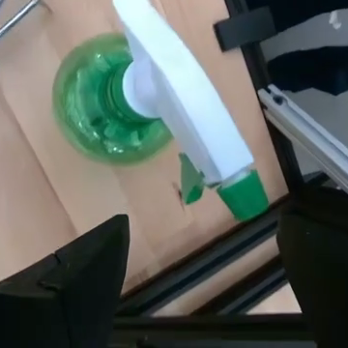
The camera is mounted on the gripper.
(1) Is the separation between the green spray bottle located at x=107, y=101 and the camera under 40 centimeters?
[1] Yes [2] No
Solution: 1
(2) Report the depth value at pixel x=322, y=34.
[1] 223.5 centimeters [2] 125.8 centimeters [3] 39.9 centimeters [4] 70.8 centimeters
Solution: 2
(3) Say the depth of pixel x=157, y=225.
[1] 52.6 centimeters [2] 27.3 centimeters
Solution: 2
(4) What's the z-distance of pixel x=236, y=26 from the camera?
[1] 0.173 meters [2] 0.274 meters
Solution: 2
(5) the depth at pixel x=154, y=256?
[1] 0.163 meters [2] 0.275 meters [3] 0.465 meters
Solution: 2
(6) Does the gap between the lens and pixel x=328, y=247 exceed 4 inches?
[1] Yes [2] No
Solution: 2
